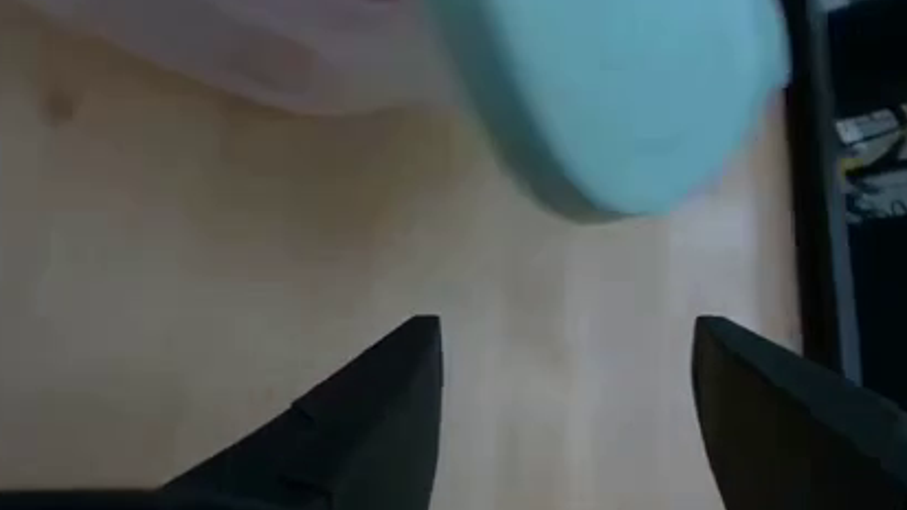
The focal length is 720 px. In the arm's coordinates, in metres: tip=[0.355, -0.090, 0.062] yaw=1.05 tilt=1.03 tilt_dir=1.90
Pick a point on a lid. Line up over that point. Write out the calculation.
Lid: at (594, 3)
Where the gripper would land: (327, 376)
Error right in the image ~ -0.010 m (measured parallel to the ground, though from here the point appears right of the landing spot)
Error up in the image ~ 0.048 m
Image right, in the arm's axes = (cos(yaw), sin(yaw)) = (cos(1.05), sin(1.05)) = (0.498, 0.867)
Image up, in the arm's axes = (-sin(yaw), cos(yaw)) = (-0.867, 0.498)
Move = error right * image right + error up * image up = -0.010 * (0.498, 0.867) + 0.048 * (-0.867, 0.498) = (-0.047, 0.015) m
New position = tip + move = (0.355, -0.090) + (-0.047, 0.015) = (0.308, -0.075) m
Distance to move = sqrt((-0.047)**2 + 0.015**2) = 0.049 m
Lined up already (within 0.02 m)? 0.049 >= 0.02, so no
